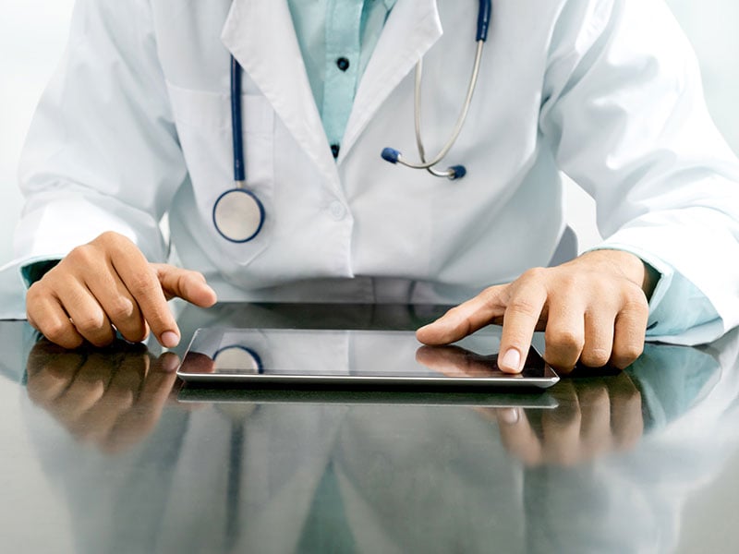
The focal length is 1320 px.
Query: Can you estimate how long the lab coat pocket at pixel column 220, row 162 is?
A) 69 millimetres
B) 656 millimetres
C) 146 millimetres
D) 309 millimetres
Result: C
Query: Tell me the distance from the camera to the stethoscope chest piece at pixel column 238, row 215.
A) 4448 millimetres
B) 2199 millimetres
C) 537 millimetres
D) 1087 millimetres
Result: D
Query: Along the viewing direction, how far away is the lab coat pocket at pixel column 220, row 162?
A) 287 millimetres
B) 2175 millimetres
C) 563 millimetres
D) 1107 millimetres
Result: D
Query: will need to grip the stethoscope chest piece at pixel column 238, row 215, how wide is it
A) 45 millimetres
B) 22 millimetres
Result: A
Query: Guess the length of the tablet computer at pixel column 352, row 359.
A) 109 millimetres
B) 1058 millimetres
C) 497 millimetres
D) 233 millimetres
Result: D
